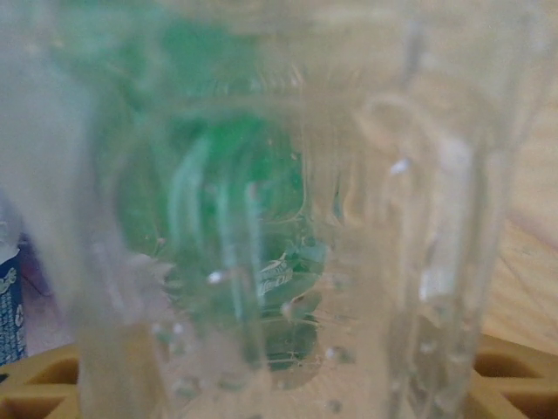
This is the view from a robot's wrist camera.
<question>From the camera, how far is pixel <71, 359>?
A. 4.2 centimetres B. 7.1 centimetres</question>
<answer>B. 7.1 centimetres</answer>
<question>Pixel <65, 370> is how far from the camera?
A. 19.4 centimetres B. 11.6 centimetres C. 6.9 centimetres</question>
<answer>C. 6.9 centimetres</answer>
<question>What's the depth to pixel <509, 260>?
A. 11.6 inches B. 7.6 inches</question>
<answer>B. 7.6 inches</answer>
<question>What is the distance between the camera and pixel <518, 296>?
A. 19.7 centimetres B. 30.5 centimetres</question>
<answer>A. 19.7 centimetres</answer>
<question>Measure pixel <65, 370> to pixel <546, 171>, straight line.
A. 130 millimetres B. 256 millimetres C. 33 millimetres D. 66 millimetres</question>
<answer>B. 256 millimetres</answer>
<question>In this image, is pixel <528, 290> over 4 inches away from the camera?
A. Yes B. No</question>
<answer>A. Yes</answer>
